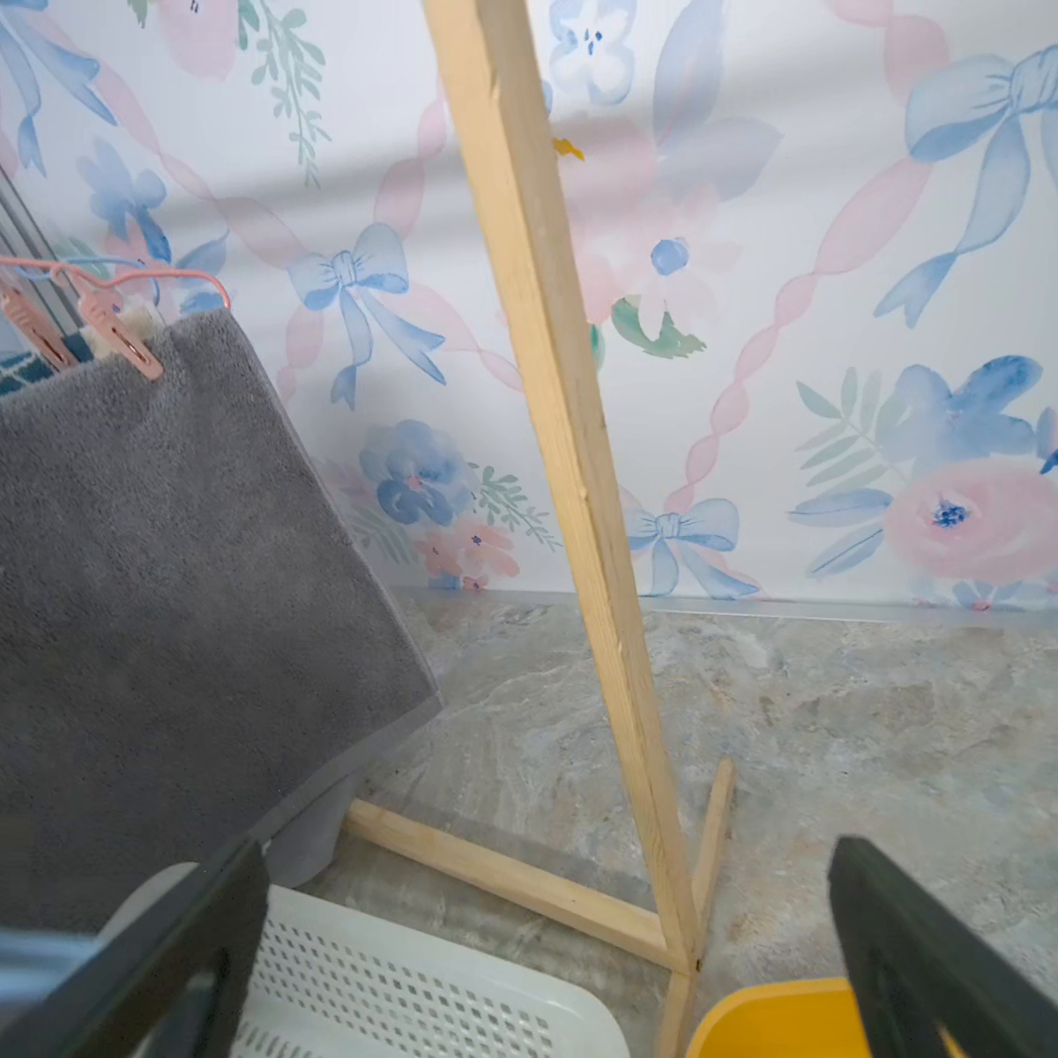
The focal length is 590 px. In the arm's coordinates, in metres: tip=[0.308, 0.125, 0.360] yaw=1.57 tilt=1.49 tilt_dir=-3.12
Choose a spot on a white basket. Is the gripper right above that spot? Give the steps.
White basket: pixel (360, 986)
Going straight down, the gripper lands: below the image
Gap right in the image ≈ -0.190 m
Gap up in the image ≈ 0.118 m
Image right, in the arm's axes = (cos(yaw), sin(yaw)) = (cos(1.57), sin(1.57)) = (0.001, 1.000)
Image up, in the arm's axes = (-sin(yaw), cos(yaw)) = (-1.000, 0.001)
Move = gap right · image right + gap up · image up = -0.190 · (0.001, 1.000) + 0.118 · (-1.000, 0.001) = (-0.118, -0.190) m
New position = tip + move = (0.308, 0.125) + (-0.118, -0.190) = (0.190, -0.065) m
Distance to move = √((-0.118)² + (-0.190)²) = 0.224 m
Lined up (within 0.02 m)? 0.224 ≥ 0.02, so no
